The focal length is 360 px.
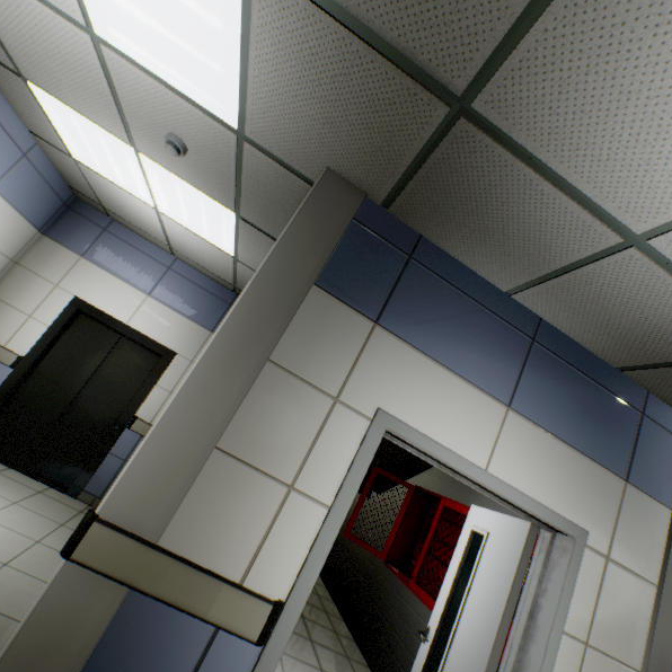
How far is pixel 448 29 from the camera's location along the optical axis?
4.30 feet

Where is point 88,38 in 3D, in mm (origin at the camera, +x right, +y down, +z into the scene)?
(-1512, -1811, 2216)

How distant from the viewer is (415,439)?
2.00 m

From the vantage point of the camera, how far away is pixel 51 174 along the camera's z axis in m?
4.43

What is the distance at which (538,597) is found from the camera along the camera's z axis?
2163 mm

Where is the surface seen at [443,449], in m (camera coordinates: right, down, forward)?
(0.61, 0.64, 2.04)

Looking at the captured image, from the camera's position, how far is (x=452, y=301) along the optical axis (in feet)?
7.50

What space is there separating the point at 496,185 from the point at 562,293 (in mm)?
854

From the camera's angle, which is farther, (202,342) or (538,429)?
(202,342)

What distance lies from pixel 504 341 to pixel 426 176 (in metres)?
1.15

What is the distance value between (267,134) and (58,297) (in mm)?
4218

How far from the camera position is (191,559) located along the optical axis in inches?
63.8

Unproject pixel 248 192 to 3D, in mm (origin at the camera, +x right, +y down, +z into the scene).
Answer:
(-689, -1125, 2842)

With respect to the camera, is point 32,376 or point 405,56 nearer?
point 405,56

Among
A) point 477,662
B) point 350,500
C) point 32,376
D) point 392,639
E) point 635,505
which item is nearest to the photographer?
point 350,500

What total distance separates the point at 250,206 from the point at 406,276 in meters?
1.56

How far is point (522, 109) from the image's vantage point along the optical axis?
142cm

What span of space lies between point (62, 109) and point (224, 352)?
3.01 m

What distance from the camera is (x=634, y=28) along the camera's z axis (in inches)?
42.9

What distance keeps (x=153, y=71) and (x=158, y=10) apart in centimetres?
44

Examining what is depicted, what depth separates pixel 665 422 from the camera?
2597 mm

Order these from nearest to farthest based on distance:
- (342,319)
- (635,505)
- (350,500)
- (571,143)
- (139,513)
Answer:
(571,143) < (139,513) < (350,500) < (342,319) < (635,505)

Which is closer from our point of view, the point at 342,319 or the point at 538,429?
the point at 342,319
